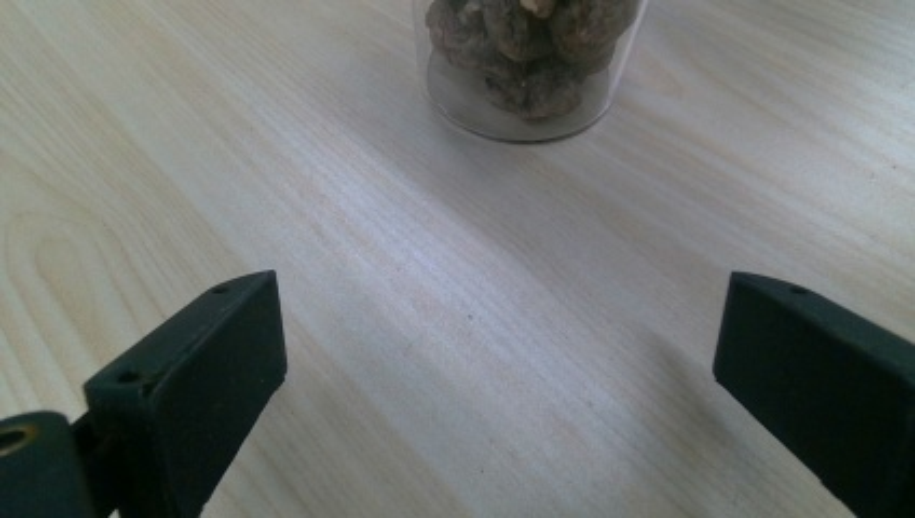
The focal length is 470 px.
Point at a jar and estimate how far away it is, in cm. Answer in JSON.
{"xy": [523, 59], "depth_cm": 11.5}
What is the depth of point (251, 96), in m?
0.150
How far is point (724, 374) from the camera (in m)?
0.099
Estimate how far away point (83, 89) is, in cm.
15.2
